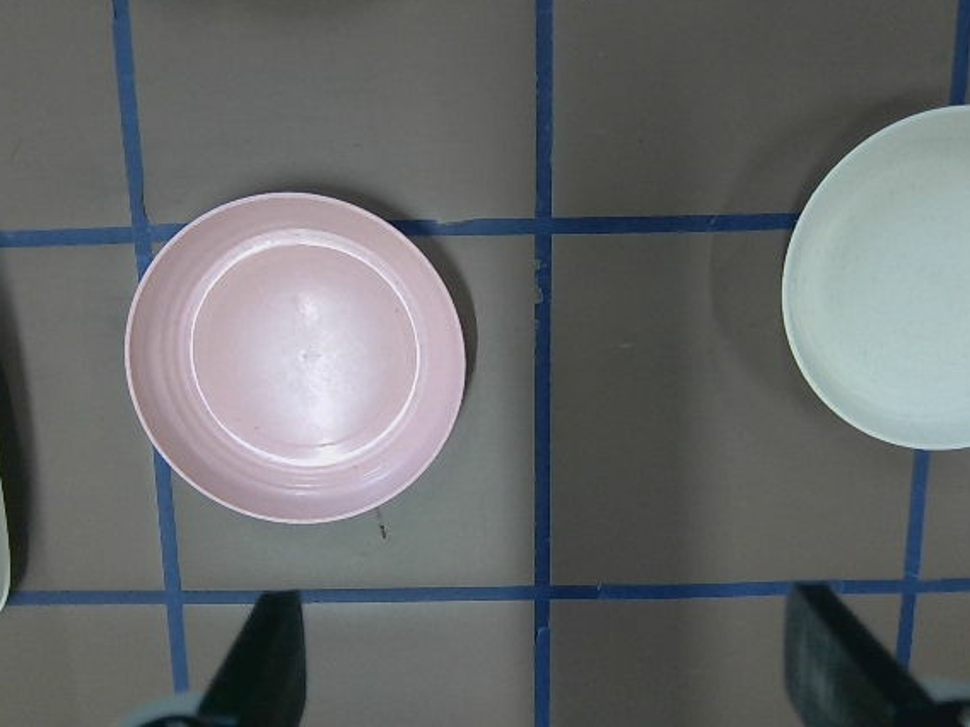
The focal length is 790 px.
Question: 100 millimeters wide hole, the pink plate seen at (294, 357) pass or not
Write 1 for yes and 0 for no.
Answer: 0

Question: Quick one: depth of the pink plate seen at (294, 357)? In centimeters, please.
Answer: Looks like 49 centimeters.

